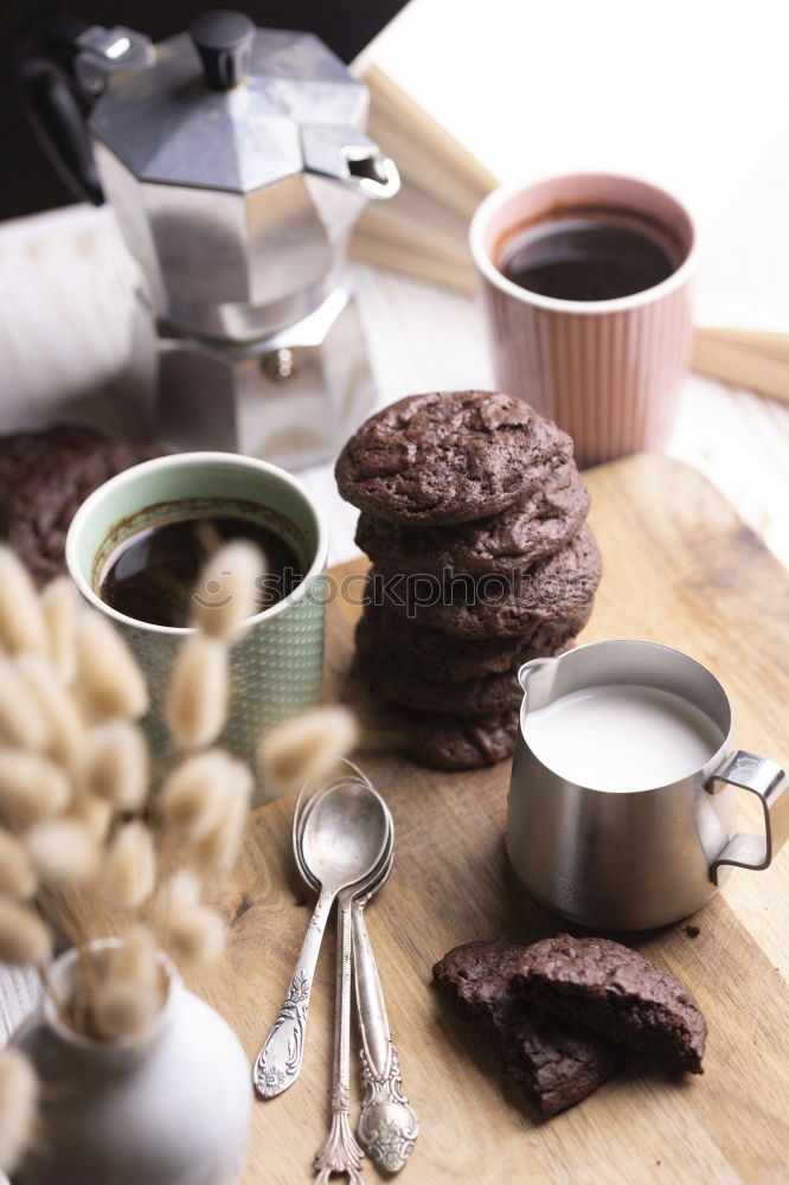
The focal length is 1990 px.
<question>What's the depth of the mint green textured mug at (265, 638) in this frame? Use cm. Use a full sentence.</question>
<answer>In this image, the depth of the mint green textured mug at (265, 638) is roughly 56.9 cm.</answer>
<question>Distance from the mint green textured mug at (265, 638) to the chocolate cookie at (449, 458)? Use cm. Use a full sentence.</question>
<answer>The chocolate cookie at (449, 458) and the mint green textured mug at (265, 638) sit about 7.4 cm from each other.</answer>
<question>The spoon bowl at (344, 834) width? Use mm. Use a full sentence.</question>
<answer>To fit around the spoon bowl at (344, 834), the fingers should spread 26 mm.</answer>
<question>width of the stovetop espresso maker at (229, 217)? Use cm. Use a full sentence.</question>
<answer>The stovetop espresso maker at (229, 217) is approximately 9.4 cm in width.</answer>
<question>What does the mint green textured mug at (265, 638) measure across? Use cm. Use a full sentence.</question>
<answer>The mint green textured mug at (265, 638) has a width of 6.7 cm.</answer>
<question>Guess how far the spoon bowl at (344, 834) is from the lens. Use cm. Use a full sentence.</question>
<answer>The spoon bowl at (344, 834) has a depth from the camera of 59.5 cm.</answer>
